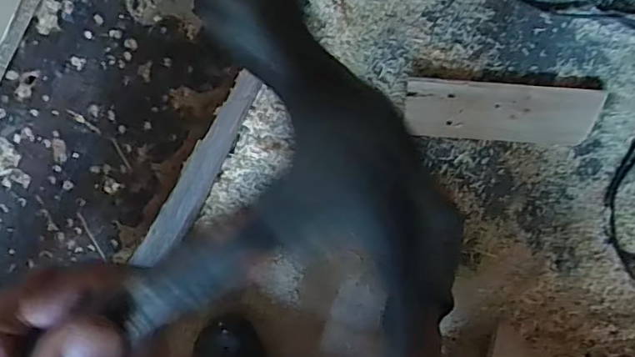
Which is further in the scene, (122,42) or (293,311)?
(293,311)

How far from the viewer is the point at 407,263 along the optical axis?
101.7cm

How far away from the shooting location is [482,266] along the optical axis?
1.083 m

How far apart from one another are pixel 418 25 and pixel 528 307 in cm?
58.1

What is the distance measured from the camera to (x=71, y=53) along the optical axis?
273 mm

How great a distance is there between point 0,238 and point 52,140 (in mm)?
57

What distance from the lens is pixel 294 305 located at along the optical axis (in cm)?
102.6

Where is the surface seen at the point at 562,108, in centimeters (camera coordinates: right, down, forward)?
(47.1, -13.6, 108.3)

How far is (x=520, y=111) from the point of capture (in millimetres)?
1062

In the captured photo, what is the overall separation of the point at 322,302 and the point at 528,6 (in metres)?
0.679

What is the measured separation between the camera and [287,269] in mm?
1028

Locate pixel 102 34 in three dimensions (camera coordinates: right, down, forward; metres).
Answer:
(-0.104, -0.070, 0.272)

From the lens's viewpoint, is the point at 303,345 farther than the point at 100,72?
Yes

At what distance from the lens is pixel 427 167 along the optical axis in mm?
1068

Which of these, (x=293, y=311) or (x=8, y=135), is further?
(x=293, y=311)

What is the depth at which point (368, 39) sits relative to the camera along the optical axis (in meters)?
1.036

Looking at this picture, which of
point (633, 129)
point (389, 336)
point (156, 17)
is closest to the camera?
point (156, 17)

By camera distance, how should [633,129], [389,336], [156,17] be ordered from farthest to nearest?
[633,129] → [389,336] → [156,17]

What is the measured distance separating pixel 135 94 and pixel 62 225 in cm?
7.5

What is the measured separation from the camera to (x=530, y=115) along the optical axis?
3.504 feet

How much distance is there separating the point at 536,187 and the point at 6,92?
102.1cm

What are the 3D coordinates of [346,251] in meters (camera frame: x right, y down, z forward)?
(0.055, 0.140, 1.079)

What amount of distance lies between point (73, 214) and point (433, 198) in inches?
33.51
